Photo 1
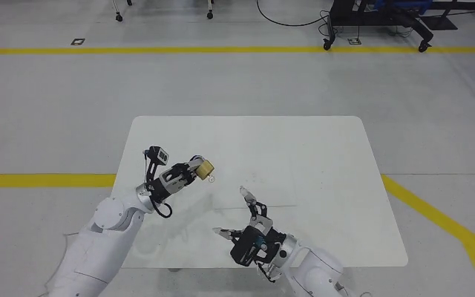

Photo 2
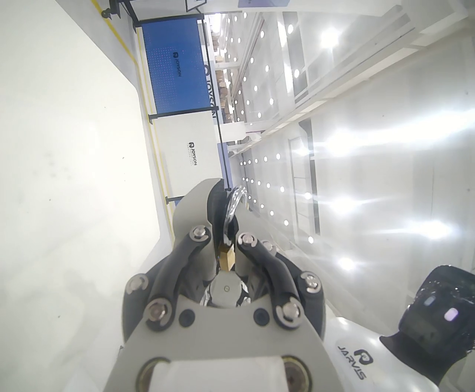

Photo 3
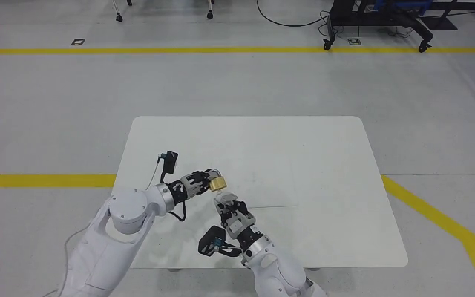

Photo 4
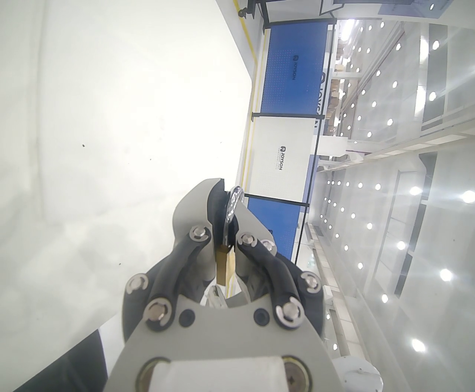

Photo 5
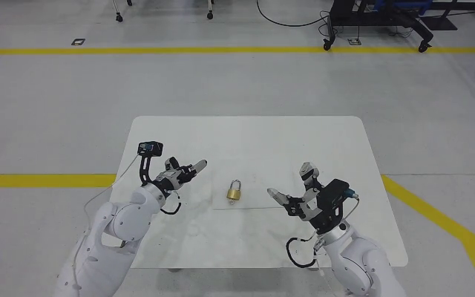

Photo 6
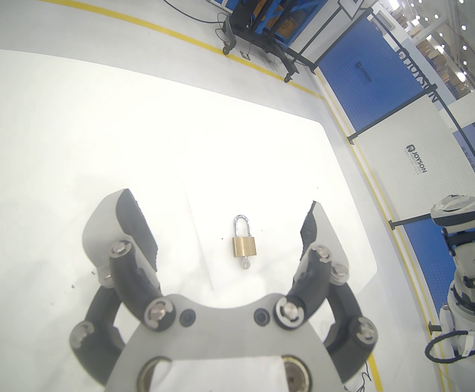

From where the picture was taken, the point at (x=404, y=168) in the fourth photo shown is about 417 centimeters away.
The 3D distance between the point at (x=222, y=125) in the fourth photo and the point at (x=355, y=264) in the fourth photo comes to 687 centimeters.
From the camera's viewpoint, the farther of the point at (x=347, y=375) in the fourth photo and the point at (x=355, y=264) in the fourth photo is the point at (x=355, y=264) in the fourth photo.
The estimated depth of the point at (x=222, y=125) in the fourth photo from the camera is 50 centimeters.
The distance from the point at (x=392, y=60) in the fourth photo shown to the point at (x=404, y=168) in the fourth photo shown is 283 centimeters.
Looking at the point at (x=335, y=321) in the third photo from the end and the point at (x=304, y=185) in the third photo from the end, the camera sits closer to the point at (x=304, y=185) in the third photo from the end.
